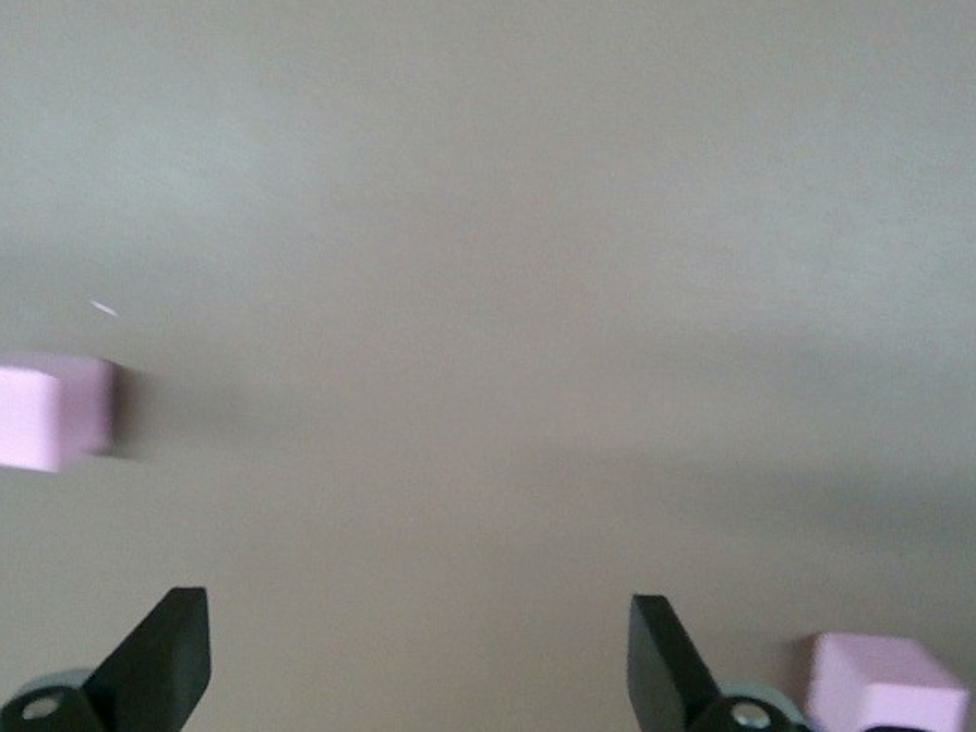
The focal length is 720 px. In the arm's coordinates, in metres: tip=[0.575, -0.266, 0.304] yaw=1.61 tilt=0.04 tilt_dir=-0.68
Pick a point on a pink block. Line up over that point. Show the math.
Pink block: pixel (871, 679)
Where the gripper would land: (462, 398)
Error right in the image ≈ 0.244 m
Error up in the image ≈ -0.166 m
Image right, in the arm's axes = (cos(yaw), sin(yaw)) = (cos(1.61), sin(1.61)) = (-0.039, 0.999)
Image up, in the arm's axes = (-sin(yaw), cos(yaw)) = (-0.999, -0.039)
Move = error right * image right + error up * image up = 0.244 * (-0.039, 0.999) + (-0.166) * (-0.999, -0.039) = (0.156, 0.250) m
New position = tip + move = (0.575, -0.266) + (0.156, 0.250) = (0.731, -0.016) m
Length of the move = sqrt(0.156^2 + 0.250^2) = 0.295 m
Lined up to begin with (within 0.02 m)? 0.295 >= 0.02, so no
